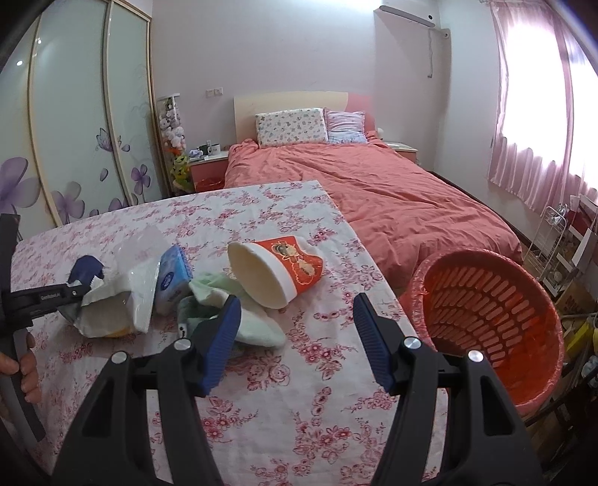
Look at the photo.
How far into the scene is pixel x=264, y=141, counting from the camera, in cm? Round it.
196 centimeters.
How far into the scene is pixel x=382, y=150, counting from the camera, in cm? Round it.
186 centimeters.
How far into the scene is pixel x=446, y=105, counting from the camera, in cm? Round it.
215 centimeters.
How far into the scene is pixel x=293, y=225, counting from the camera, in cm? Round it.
35 centimeters.
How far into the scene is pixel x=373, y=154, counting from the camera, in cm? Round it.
175 centimeters.
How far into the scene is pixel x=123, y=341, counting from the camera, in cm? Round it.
17 centimeters.
